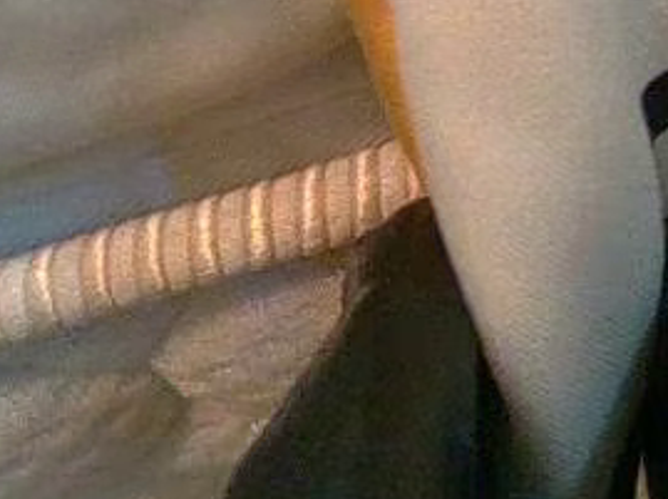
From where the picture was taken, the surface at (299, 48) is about 9.6 centimeters away.
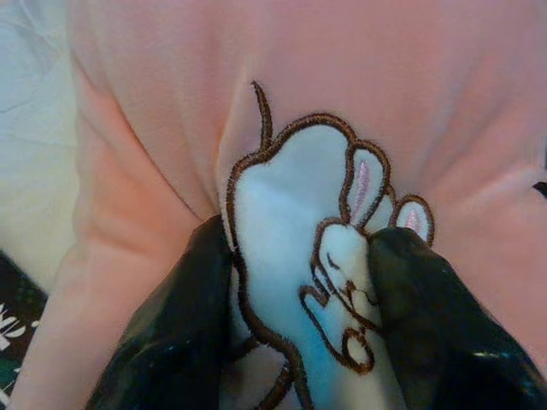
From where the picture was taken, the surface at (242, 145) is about 8.7 centimeters away.
